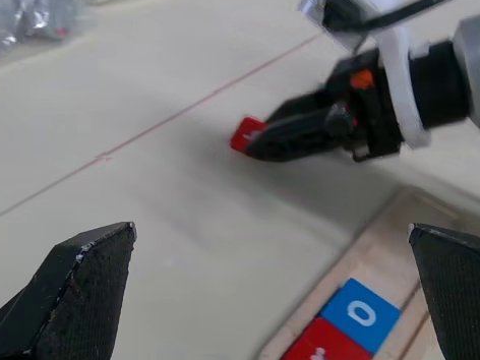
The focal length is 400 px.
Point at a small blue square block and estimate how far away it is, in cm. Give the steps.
Location: (356, 310)
Edges: (334, 294), (387, 334)
Size in the image = √((387 − 334)² + (334 − 294)²) = 66 px
True size ≈ 3.1 cm
Distance from the camera = focal length × true size ÷ size in the image = 400 × 3.1 ÷ 66 = 18.8 cm
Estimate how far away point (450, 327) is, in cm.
8.4
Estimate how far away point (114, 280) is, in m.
0.088
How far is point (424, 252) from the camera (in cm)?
9.5
